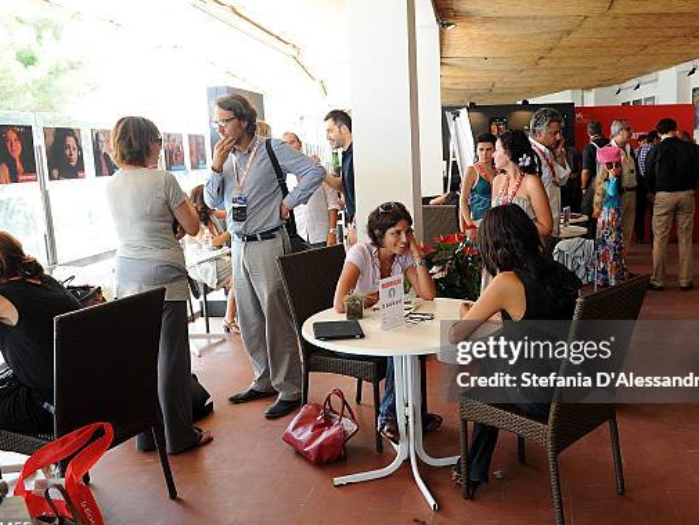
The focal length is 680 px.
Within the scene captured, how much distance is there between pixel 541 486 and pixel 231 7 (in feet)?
15.1

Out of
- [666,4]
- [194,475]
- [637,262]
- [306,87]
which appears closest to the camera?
[194,475]

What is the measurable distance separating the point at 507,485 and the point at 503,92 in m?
16.4

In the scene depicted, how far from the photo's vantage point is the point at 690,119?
10531mm

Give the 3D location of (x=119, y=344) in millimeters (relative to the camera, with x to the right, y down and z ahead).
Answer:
(-826, 294, 2455)

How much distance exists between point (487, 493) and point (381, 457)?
1.77ft

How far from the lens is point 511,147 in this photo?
362cm

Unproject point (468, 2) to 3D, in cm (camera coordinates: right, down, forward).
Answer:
(108, -236, 614)

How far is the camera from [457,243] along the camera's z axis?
3.49m

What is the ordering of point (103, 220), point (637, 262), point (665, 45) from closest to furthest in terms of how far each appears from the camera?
point (103, 220)
point (637, 262)
point (665, 45)

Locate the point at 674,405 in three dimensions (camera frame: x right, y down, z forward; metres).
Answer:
(1.69, 0.74, 3.49)

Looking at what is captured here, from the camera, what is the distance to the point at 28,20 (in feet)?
33.5

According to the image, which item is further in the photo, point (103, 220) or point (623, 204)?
point (623, 204)

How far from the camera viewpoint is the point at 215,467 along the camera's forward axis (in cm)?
301

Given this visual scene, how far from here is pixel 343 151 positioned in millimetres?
4207

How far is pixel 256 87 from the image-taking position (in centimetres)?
1153

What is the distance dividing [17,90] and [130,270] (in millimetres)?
8161

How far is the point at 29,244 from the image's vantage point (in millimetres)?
3820

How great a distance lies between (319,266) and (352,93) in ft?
3.41

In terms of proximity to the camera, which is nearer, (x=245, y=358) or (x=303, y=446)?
(x=303, y=446)

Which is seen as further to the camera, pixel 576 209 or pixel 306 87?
pixel 306 87

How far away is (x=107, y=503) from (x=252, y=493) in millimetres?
582

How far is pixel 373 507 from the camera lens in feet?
8.45
